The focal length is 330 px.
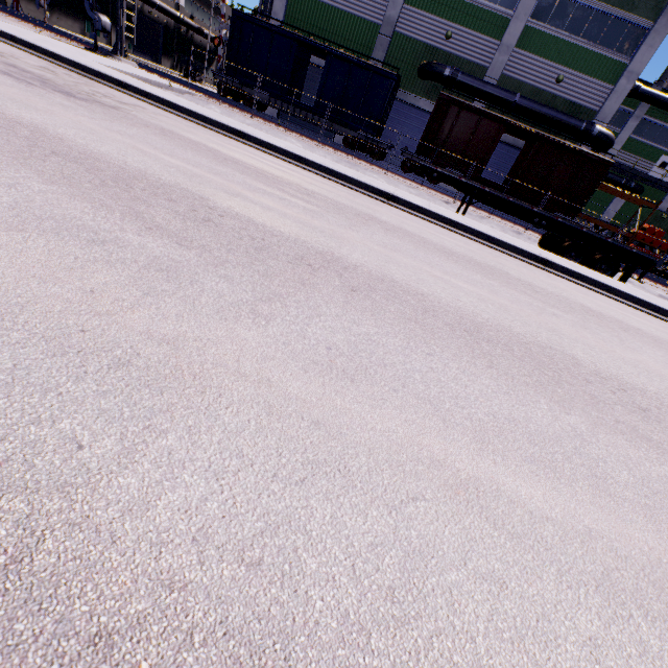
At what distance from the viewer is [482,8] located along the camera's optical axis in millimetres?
21875

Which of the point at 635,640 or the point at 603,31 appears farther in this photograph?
the point at 603,31

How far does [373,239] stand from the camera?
220 inches

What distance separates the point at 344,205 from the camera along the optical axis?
7371 millimetres

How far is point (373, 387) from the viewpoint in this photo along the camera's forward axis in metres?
2.18

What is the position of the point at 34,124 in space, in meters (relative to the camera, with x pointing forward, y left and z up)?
(4.41, 3.95, 2.77)

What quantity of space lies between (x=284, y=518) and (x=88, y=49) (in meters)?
25.6

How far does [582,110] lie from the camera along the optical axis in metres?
22.9

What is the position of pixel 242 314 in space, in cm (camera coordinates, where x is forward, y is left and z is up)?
(236, 65, 14)

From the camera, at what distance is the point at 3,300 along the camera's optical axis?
5.63ft

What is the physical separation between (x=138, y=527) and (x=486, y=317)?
4.12m

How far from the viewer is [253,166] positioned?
7.43 meters

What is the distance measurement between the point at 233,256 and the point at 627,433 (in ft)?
12.6

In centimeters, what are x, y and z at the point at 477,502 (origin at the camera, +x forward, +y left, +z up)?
(168, -72, -85)

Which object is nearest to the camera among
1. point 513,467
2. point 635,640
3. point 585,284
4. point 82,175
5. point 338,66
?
point 635,640

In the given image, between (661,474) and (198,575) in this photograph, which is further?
(661,474)

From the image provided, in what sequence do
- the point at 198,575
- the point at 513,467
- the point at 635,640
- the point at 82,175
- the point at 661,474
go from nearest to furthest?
1. the point at 198,575
2. the point at 635,640
3. the point at 513,467
4. the point at 661,474
5. the point at 82,175

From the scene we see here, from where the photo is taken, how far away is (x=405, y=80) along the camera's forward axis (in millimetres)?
24469

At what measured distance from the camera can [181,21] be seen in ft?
144

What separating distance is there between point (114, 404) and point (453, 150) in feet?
81.3

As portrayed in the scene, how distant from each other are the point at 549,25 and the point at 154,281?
31379mm

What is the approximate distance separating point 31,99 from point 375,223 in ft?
20.3

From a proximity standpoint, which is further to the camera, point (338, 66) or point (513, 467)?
point (338, 66)
